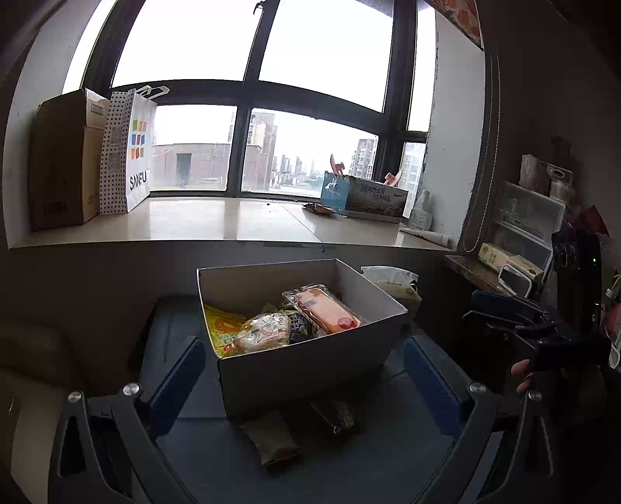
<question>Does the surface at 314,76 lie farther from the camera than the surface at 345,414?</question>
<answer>yes</answer>
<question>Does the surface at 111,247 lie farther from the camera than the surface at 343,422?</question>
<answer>yes</answer>
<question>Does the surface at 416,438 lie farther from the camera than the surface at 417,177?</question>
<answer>no</answer>
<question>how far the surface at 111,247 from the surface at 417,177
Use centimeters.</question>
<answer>117.0 cm</answer>
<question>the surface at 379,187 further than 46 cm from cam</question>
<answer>yes</answer>
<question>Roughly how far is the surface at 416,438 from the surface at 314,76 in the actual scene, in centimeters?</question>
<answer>126.9 cm</answer>
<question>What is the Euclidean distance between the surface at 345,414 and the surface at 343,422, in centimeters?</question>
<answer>1.4 cm</answer>
